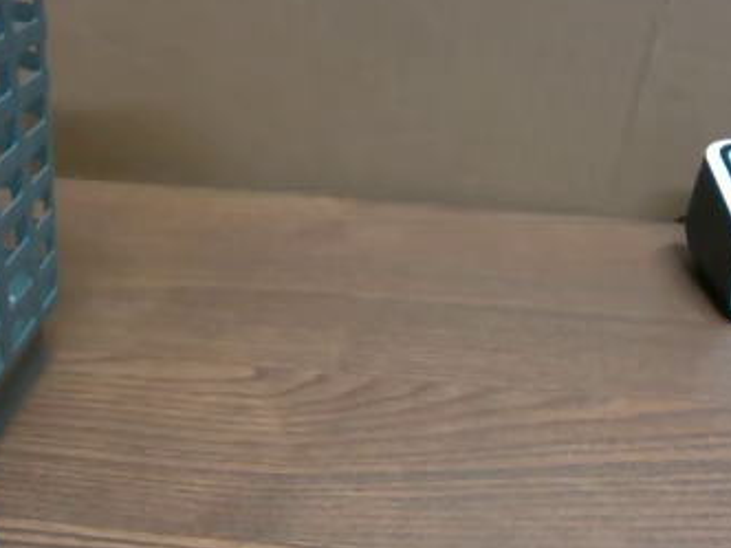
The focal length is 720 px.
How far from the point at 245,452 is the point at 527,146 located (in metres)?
0.38

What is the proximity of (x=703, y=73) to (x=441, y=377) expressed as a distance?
348mm

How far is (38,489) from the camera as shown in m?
0.32

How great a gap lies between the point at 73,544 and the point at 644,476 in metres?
0.27

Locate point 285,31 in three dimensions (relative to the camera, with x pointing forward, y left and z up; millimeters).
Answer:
(588, 66, 197)

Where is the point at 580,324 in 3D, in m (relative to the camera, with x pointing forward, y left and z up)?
(0.471, -0.141, -0.034)

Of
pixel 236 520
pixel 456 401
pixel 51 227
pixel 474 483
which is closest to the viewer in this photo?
pixel 236 520

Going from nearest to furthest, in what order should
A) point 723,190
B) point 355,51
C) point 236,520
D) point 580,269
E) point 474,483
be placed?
point 236,520
point 474,483
point 723,190
point 580,269
point 355,51

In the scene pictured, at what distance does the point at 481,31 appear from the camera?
57.1cm

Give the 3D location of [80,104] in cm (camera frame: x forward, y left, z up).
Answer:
(63.2, 25.1, 14.9)

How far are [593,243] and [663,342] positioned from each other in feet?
0.45

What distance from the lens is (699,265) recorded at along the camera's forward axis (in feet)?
1.75

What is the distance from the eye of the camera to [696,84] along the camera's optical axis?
0.57 m

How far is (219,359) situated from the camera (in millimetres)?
417

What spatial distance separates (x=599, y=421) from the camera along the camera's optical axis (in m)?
0.38

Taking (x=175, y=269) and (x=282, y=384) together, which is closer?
(x=282, y=384)

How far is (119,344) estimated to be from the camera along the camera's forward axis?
0.42 metres

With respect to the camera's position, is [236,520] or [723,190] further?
[723,190]

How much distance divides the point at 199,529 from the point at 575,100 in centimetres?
44.8

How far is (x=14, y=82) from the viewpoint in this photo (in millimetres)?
299

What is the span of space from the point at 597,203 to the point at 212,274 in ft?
1.10

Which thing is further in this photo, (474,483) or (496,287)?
(496,287)

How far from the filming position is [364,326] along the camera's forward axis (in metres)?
0.46
